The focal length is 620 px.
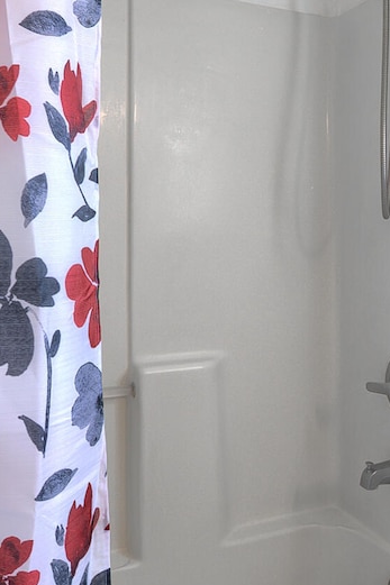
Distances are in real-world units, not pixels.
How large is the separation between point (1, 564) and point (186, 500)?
85 cm

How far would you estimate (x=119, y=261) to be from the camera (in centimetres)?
153

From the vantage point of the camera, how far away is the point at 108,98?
1.48 metres

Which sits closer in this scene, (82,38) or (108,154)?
(82,38)

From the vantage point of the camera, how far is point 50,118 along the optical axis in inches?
30.3

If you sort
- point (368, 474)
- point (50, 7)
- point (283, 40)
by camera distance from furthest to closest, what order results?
point (283, 40)
point (368, 474)
point (50, 7)

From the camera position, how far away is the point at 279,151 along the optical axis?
1.65 m

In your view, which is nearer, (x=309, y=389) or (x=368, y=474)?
(x=368, y=474)

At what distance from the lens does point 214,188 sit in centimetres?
159

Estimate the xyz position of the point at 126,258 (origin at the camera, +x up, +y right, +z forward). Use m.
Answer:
(0.09, -0.17, 1.54)

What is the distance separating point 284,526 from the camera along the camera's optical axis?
1.72 metres

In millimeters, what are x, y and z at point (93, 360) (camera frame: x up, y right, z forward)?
(-89, -135, 869)

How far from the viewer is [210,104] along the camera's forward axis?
5.12ft

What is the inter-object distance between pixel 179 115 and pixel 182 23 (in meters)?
0.24

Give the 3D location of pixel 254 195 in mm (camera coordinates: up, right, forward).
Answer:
(262, 160, 1633)

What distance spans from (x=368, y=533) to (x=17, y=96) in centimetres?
138

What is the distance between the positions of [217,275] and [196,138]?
360 millimetres

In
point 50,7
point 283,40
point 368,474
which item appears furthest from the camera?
point 283,40

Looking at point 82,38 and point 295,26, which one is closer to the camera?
point 82,38

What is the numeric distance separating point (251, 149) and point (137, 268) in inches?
17.3

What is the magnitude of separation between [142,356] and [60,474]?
29.3 inches

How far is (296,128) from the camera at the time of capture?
5.45 feet

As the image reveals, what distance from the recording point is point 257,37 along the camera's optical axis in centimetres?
159
